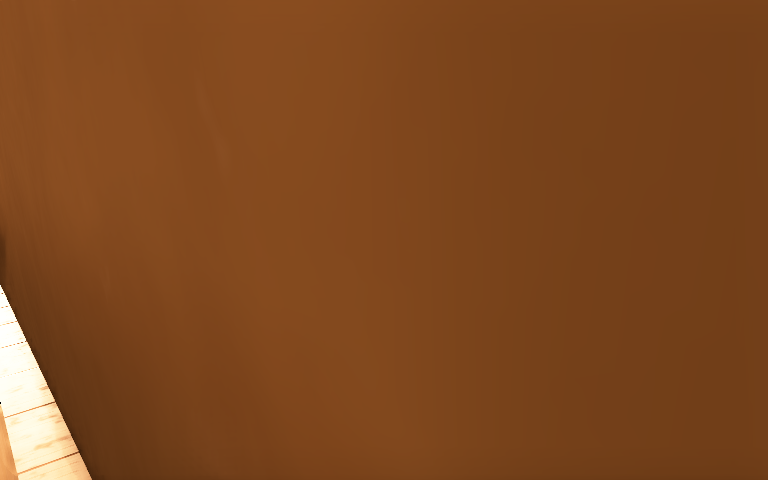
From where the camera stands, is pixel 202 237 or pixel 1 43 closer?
pixel 202 237

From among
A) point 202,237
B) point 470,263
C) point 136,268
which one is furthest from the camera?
point 136,268

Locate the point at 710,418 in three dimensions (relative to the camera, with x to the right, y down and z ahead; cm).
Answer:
(5.4, 3.0, 10.0)

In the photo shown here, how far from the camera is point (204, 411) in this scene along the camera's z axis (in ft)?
1.165

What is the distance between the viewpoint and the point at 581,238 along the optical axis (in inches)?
4.49

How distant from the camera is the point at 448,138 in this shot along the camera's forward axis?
0.453 feet

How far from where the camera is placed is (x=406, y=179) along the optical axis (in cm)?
15.4

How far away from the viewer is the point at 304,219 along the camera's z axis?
20.4 centimetres

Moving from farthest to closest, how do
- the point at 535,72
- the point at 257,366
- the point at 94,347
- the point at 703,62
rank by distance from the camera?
the point at 94,347
the point at 257,366
the point at 535,72
the point at 703,62

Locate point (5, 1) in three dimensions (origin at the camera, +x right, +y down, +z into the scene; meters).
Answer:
(-0.439, -0.276, 0.698)

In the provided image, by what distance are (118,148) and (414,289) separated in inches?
12.12

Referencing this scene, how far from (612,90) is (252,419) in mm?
239

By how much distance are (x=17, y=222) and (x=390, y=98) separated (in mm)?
1289

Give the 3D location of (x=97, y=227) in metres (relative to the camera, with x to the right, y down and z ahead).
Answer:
(-0.245, -0.011, 0.514)

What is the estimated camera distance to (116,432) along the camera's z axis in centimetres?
67.0

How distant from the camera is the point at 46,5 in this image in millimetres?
500

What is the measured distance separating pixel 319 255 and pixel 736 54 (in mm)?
138

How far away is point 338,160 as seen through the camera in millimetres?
179

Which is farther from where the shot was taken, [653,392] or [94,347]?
[94,347]

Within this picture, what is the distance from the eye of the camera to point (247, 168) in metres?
0.234

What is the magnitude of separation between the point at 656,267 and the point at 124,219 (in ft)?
1.298

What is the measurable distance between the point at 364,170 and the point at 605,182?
3.01 inches

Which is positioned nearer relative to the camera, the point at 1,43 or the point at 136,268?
the point at 136,268
